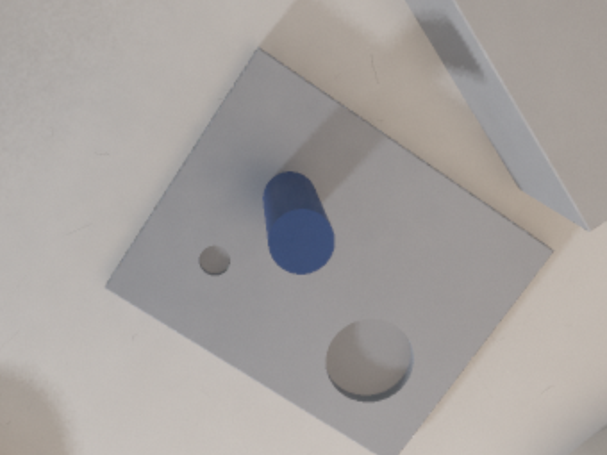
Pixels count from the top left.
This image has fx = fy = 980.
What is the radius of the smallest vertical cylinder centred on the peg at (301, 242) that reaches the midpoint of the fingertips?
1 in
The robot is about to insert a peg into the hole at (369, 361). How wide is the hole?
1 in
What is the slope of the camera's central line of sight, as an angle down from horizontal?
78°
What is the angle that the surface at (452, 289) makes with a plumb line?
90°
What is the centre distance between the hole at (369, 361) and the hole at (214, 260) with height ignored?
2 in
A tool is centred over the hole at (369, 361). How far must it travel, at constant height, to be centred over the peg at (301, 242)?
2 in
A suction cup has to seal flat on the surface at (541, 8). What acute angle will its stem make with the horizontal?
90°
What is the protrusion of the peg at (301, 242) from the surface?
2 in
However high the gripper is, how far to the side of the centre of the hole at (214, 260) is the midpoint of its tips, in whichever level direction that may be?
1 in
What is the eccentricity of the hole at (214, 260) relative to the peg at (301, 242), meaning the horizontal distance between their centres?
1 in
